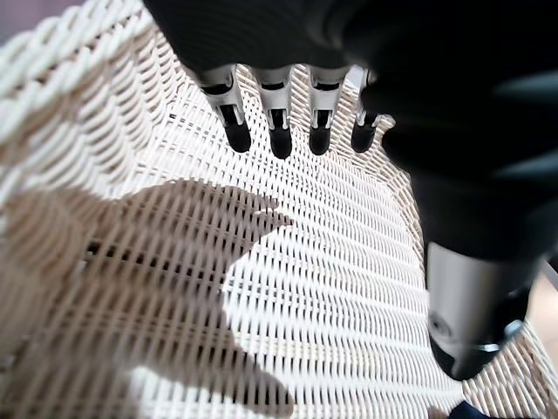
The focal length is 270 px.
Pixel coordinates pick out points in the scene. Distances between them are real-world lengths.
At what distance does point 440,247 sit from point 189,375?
10.6 centimetres

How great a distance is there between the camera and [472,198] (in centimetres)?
5.1

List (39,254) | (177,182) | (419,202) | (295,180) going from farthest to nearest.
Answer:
(295,180) → (177,182) → (39,254) → (419,202)

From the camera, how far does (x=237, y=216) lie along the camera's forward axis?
0.578ft

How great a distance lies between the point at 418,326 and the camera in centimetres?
22.7

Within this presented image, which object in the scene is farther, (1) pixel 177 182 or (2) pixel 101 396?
(1) pixel 177 182

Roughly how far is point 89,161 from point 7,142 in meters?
0.04

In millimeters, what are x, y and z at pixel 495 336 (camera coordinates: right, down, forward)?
(53, 28, 69)

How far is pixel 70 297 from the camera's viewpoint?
102mm

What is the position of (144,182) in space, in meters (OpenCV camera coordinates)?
(-0.074, -0.022, 0.144)

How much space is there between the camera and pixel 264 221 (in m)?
0.19

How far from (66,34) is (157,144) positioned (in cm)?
8.1

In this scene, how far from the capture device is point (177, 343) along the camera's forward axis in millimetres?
116

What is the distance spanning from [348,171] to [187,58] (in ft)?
0.77

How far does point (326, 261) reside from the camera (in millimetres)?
206

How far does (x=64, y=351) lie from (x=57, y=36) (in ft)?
0.33

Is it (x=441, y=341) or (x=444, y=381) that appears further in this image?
(x=444, y=381)

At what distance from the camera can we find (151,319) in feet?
0.38

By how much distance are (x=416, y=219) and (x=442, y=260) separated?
267 millimetres

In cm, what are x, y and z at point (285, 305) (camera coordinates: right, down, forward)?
(0.0, 4.8, 16.5)

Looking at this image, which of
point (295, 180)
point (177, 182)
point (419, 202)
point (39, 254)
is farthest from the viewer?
point (295, 180)

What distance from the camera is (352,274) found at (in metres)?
0.21

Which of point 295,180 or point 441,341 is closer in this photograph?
point 441,341
